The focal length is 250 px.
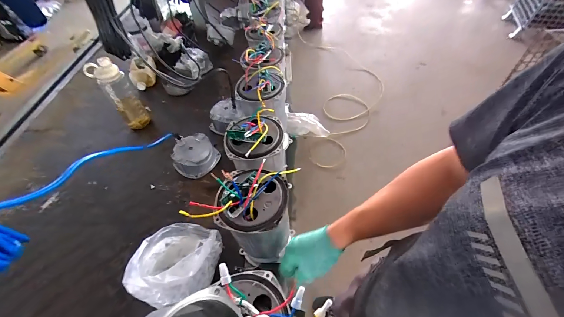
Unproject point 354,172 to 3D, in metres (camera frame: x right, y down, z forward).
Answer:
(0.602, 0.116, 2.117)

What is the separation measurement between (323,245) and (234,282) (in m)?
0.165

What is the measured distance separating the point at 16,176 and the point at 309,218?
1369 mm

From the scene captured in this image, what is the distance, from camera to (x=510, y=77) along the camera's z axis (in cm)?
130.0

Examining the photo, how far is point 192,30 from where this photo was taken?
55.98 inches

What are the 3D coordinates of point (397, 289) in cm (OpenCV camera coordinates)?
(13.7, 15.5, 30.1)

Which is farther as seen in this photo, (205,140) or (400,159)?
(400,159)

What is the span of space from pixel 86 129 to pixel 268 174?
2.901 ft

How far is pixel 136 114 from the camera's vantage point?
0.953 m

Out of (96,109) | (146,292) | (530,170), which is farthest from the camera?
(96,109)

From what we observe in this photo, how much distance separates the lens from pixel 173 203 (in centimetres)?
74.8

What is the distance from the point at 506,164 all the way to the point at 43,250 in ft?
3.249

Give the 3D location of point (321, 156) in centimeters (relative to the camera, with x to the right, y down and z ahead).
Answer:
(31.4, -1.3, 199.8)

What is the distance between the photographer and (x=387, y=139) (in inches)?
85.70

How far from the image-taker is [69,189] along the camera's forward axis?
810 mm

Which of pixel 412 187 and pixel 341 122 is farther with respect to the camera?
pixel 341 122

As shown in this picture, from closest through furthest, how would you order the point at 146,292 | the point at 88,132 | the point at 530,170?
the point at 530,170 → the point at 146,292 → the point at 88,132

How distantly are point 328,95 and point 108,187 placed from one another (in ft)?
7.560

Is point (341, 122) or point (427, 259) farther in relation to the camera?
point (341, 122)

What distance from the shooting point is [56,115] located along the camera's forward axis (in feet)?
3.394

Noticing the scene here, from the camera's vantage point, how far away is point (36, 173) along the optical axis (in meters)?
0.871

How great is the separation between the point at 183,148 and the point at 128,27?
2.739 ft

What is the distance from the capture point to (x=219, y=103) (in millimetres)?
905
